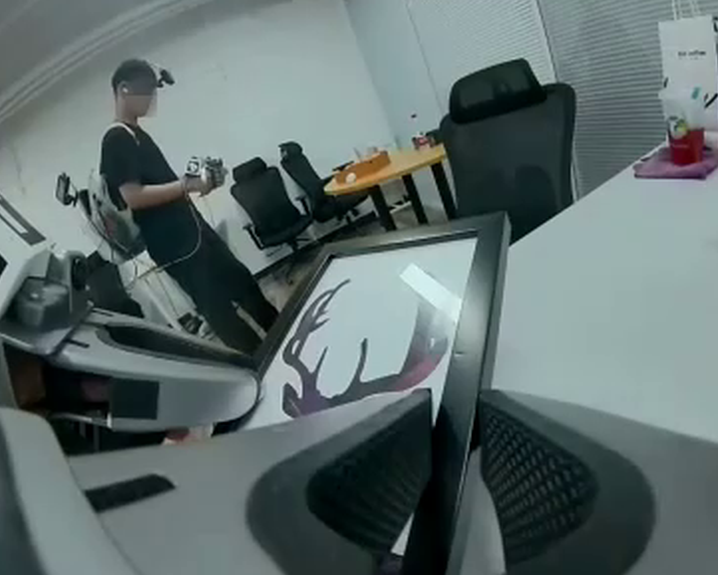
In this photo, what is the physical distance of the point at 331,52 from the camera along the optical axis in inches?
112.67

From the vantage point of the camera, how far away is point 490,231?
0.143m

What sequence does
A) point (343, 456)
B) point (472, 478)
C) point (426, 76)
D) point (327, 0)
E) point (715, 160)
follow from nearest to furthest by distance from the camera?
point (343, 456), point (472, 478), point (715, 160), point (426, 76), point (327, 0)

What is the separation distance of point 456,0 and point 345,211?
216.4cm

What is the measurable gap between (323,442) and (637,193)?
1.809 ft

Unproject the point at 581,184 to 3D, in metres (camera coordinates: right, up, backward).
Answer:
(1.141, 0.538, -1.217)

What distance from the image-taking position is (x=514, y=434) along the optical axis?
0.082 m

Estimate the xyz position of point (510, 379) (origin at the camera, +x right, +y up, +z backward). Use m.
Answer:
(0.121, -0.080, -0.226)

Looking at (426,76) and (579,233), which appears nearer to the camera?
(579,233)

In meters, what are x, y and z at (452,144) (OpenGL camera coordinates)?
(0.339, 0.556, -1.041)

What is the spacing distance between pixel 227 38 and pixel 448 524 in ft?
12.951

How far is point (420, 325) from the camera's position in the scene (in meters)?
0.143

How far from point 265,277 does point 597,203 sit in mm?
3521

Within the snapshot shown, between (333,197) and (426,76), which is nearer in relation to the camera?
(426,76)

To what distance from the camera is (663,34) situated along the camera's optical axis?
25.8 cm

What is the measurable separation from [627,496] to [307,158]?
3.567m

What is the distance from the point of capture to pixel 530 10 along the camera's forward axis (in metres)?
0.917

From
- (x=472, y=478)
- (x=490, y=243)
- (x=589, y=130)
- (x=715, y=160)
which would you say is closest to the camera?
(x=472, y=478)

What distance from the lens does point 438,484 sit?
0.103 metres

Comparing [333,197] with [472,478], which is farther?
[333,197]

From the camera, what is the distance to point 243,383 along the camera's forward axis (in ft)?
0.509

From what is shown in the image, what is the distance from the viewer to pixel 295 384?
0.169 metres

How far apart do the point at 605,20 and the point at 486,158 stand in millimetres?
804
